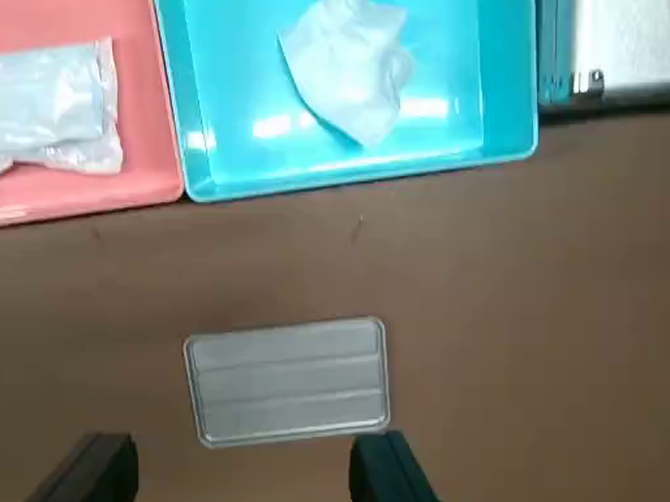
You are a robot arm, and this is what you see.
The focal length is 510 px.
Q1. how long is the thing, the grey ribbed plate
(in mm) No need to be exact.
A1. Around 238mm.

Q2. Please compute the straight-line distance between the grey ribbed plate at pixel (287, 378) and the pink plastic box at pixel (28, 217). (in mm) No need to be exact.
A2. Around 333mm.

Q3. Which object has the greater depth, the pink plastic box at pixel (28, 217) or the grey ribbed plate?
A3. The grey ribbed plate.

Q4. For this image, determine the depth of the blue plastic box at pixel (495, 150). (in mm) No need to be exact.
A4. Around 508mm.

